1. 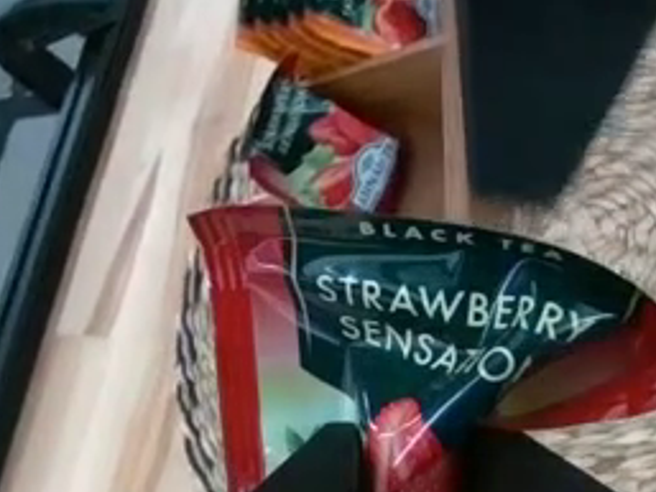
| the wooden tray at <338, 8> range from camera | 33.3 cm |
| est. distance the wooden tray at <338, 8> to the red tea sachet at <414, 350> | 25.7 cm |
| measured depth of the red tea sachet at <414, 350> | 9.8 cm |
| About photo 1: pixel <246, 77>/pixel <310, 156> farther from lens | pixel <246, 77> |
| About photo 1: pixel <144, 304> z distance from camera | 41.0 cm |
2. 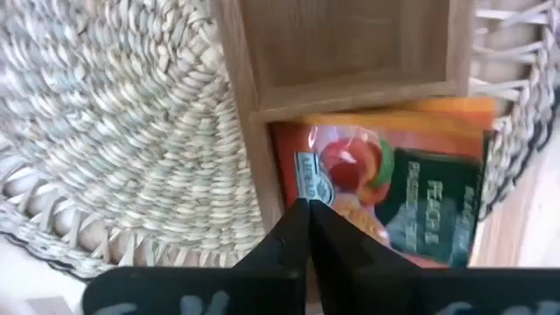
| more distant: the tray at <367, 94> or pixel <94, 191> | pixel <94, 191> |
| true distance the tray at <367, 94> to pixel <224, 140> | 8.4 cm |
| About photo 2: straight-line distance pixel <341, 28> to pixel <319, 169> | 6.9 cm |
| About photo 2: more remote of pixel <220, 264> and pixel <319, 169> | pixel <220, 264> |
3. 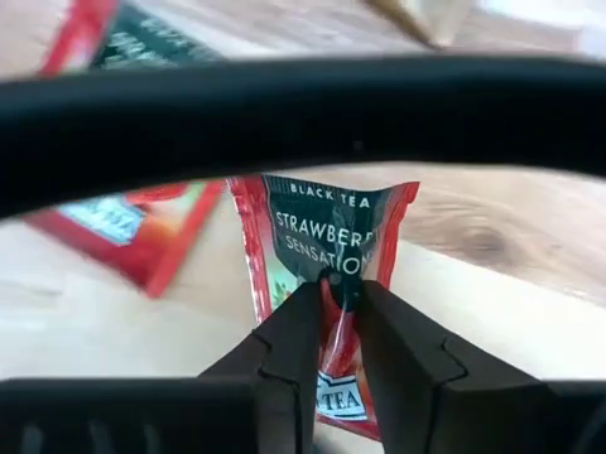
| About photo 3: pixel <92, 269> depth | 13.7 cm |
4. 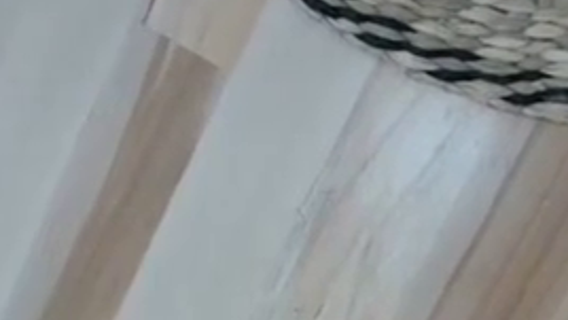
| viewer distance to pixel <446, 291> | 20.8 cm |
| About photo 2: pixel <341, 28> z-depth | 13.1 cm |
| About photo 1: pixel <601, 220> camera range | 30.4 cm |
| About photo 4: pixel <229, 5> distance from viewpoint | 24.4 cm |
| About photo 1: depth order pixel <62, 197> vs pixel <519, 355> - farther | pixel <62, 197> |
